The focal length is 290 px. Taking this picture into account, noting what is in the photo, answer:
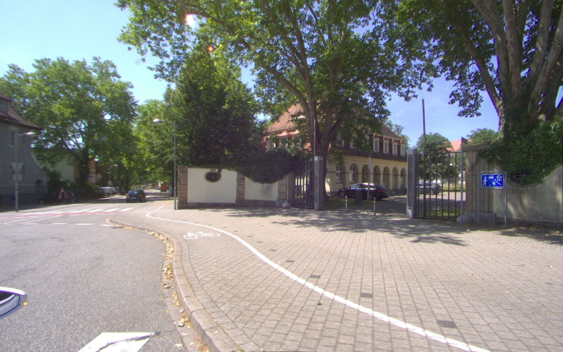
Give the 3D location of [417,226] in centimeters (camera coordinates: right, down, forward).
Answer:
(511, 161, 1083)

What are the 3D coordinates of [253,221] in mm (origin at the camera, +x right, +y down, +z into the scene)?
(-1165, 1605, 11827)

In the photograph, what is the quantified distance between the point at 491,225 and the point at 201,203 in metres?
16.1

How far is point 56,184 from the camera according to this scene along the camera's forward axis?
122ft

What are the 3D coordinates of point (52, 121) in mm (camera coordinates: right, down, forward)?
(-29584, -7504, 37208)

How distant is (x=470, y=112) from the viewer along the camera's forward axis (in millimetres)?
18131

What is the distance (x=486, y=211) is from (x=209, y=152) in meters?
17.0

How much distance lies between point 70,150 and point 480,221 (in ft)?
166

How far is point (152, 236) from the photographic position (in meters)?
9.09

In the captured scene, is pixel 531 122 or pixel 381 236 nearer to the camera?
pixel 381 236

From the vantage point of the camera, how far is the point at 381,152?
35.5 meters

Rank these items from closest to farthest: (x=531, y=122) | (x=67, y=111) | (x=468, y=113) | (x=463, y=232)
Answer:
(x=463, y=232)
(x=531, y=122)
(x=468, y=113)
(x=67, y=111)

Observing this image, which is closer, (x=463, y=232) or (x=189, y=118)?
(x=463, y=232)

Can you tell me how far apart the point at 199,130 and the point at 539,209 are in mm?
19374

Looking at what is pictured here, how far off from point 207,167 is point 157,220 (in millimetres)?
7509

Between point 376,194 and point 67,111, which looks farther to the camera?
point 67,111

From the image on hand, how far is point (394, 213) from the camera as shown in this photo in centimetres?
1538

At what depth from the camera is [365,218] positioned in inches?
507

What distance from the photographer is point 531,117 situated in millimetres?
11535

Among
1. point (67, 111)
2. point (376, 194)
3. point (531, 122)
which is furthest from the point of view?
point (67, 111)

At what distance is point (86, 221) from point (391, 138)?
35266mm

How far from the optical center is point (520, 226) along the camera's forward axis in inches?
390

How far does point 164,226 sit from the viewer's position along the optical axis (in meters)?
10.6
